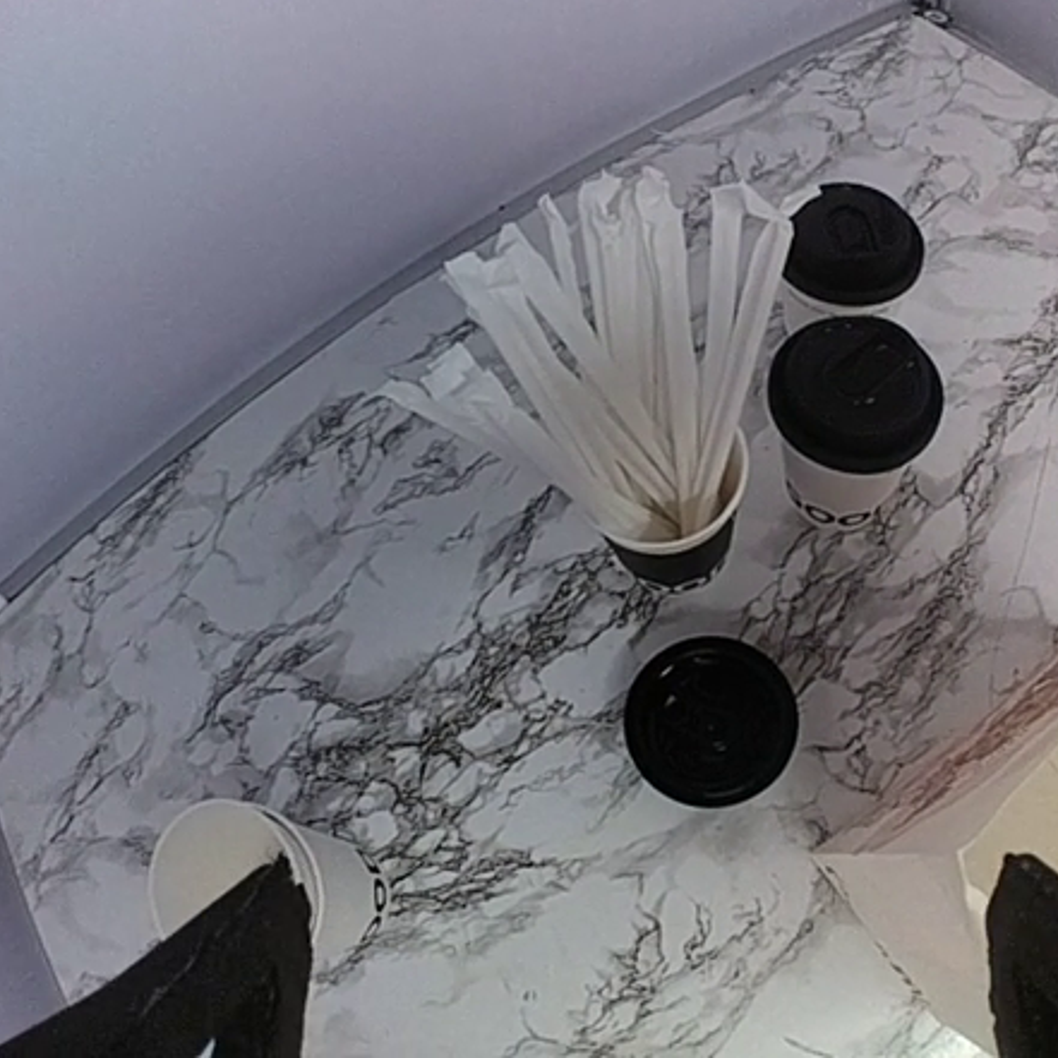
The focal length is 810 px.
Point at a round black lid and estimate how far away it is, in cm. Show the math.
Location: (711, 716)
Endpoints: (626, 736), (794, 708)
Apparent size = √((794 − 626)² + (736 − 708)²) = 170 px
Physical size ≈ 8.8 cm
Depth = focal length × physical size / apparent size = 810 × 8.8 / 170 = 41.9 cm
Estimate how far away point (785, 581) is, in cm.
46.9
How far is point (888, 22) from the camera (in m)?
0.716
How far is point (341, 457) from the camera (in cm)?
54.8
